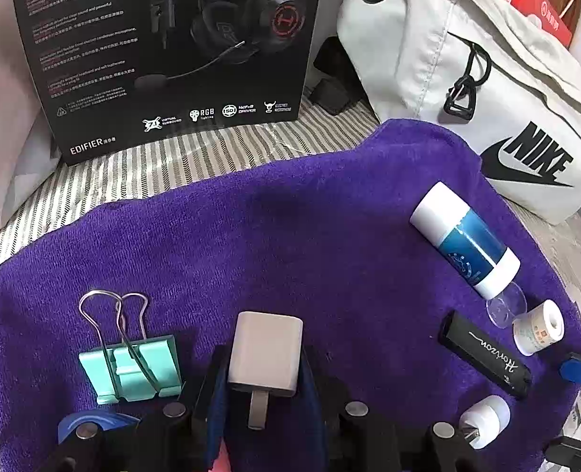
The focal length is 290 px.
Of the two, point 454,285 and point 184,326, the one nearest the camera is point 184,326.
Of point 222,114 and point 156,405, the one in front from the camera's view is point 156,405.
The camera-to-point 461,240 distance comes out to 6.1 inches.
